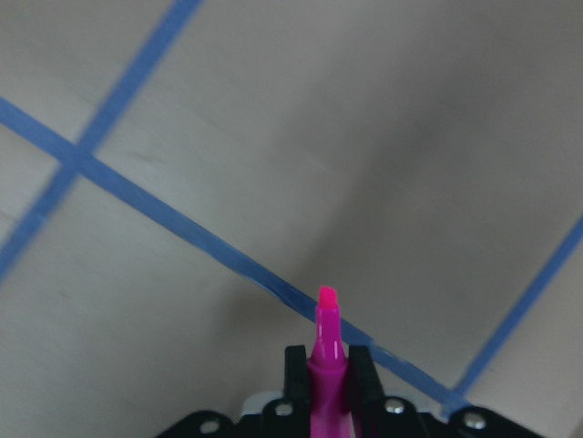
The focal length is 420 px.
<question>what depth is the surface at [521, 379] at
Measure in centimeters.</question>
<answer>I'd say 24.9 cm.</answer>
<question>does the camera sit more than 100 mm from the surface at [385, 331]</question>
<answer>Yes</answer>
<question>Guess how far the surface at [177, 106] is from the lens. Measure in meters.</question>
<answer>Somewhere near 0.198 m.</answer>
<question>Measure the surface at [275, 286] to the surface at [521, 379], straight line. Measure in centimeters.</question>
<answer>Best guess: 15.8 cm.</answer>
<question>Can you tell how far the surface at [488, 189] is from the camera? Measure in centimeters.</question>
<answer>It's 22.7 cm away.</answer>
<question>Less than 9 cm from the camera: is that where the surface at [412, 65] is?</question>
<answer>No</answer>
